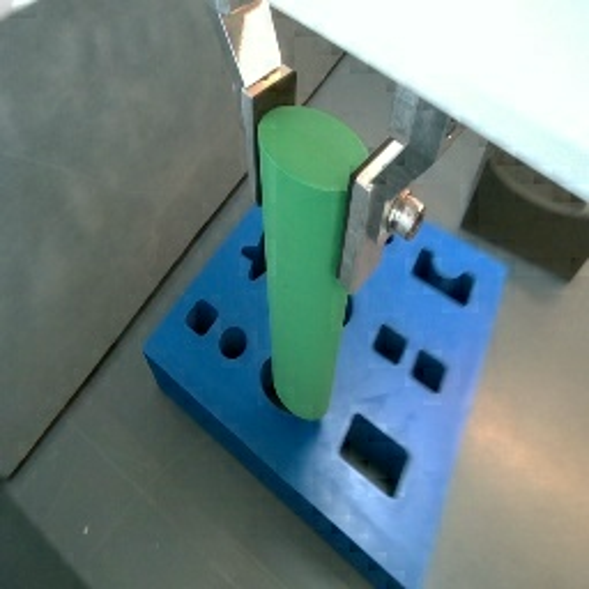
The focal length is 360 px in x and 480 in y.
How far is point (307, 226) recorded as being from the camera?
13.5 cm

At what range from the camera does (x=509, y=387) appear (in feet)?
1.053

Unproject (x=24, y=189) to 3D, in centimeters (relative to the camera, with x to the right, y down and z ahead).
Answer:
(-21.3, -6.5, 28.9)

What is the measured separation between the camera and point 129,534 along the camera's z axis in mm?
263

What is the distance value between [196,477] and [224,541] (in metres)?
0.043

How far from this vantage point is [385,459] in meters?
0.269

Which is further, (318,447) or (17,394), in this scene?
(17,394)

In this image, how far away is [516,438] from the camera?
30.0cm

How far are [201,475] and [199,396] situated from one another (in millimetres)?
57

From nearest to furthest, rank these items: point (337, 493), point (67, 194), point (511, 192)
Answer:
1. point (337, 493)
2. point (67, 194)
3. point (511, 192)

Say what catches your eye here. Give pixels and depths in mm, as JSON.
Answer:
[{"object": "peg", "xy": [307, 256], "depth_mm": 145}]

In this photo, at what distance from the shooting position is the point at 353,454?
0.948 ft

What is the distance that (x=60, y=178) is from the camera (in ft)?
1.007

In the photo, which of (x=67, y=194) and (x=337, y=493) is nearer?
(x=337, y=493)

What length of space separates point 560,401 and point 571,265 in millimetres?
118

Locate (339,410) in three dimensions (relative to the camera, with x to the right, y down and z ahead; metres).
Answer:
(0.037, 0.061, 0.257)

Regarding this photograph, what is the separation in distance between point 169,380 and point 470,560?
244 millimetres

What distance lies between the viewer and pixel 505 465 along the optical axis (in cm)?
28.9
